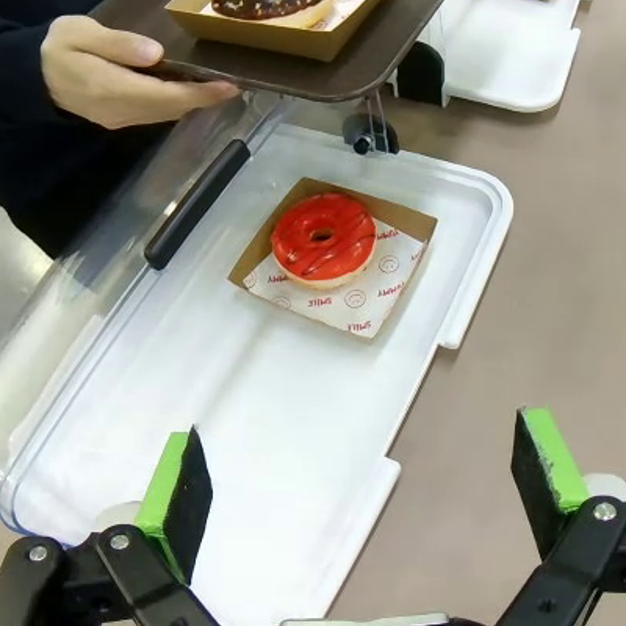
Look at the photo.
Can I get the width of the red donut at [323, 237]? Reply in plain English.
Maybe 9 centimetres.
What's the distance to the white tray at [299, 404] from the camera position? Reply in plain English.
Maybe 44 centimetres.
distance from camera to the red donut at [323, 237]? Reply in plain English.
About 49 centimetres.
